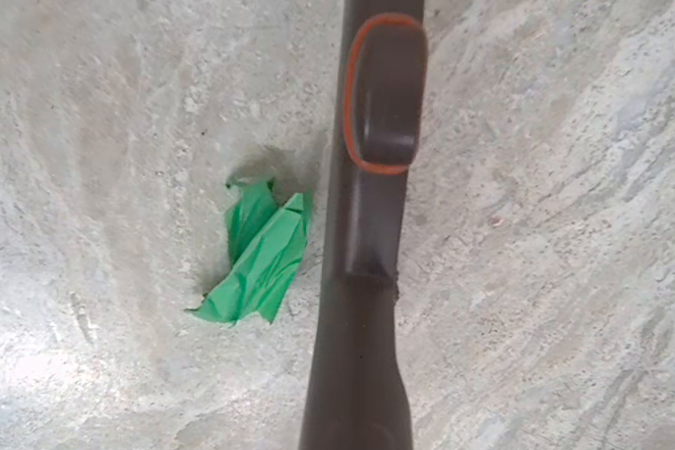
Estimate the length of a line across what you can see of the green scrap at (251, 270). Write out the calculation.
Physical size ≈ 4.9 cm
Endpoints: (236, 323), (274, 195)
Size in the image = √((274 − 236)² + (323 − 195)²) = 134 px
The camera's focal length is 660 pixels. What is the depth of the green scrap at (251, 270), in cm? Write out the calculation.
Distance from the camera = focal length × physical size / size in the image = 660 × 4.9 / 134 = 24.1 cm
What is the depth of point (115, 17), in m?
0.234
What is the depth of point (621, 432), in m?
0.336
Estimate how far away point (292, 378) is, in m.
0.291
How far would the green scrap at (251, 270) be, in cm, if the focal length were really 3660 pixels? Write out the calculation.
Distance from the camera = focal length × physical size / size in the image = 3660 × 4.9 / 134 = 133.8 cm
